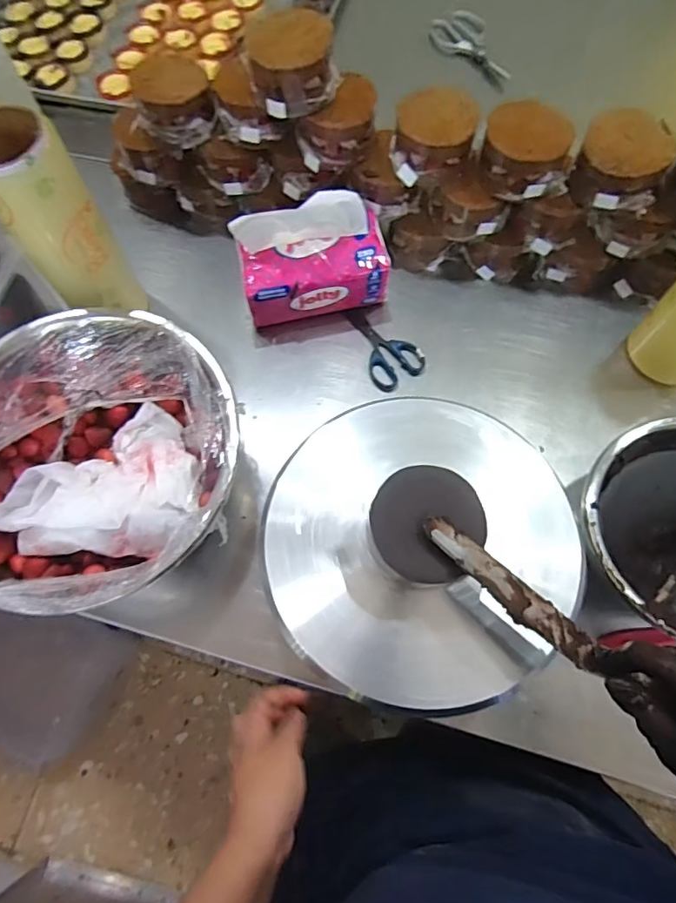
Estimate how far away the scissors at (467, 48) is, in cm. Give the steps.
Edge pixels: (430, 25), (510, 76)
Physical size parallel to the image plane ≈ 16.9 cm
Size in the image = √((510 - 430)² + (76 - 25)²) = 95 px
Focal length ≈ 500 px
Depth = focal length × physical size / size in the image = 500 × 16.9 / 95 = 88.9 cm
